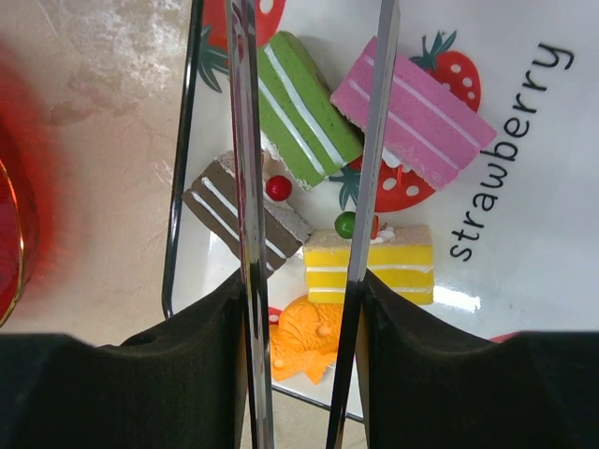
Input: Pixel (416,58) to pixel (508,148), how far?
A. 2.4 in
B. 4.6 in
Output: A. 2.4 in
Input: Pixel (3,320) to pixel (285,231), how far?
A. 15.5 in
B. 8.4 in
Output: B. 8.4 in
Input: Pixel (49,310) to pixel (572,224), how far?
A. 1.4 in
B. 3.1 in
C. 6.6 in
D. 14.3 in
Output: D. 14.3 in
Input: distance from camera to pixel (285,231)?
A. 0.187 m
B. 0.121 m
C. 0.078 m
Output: A. 0.187 m
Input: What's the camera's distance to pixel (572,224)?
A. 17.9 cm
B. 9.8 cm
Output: A. 17.9 cm
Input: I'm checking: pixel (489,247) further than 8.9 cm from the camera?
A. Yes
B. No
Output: A. Yes
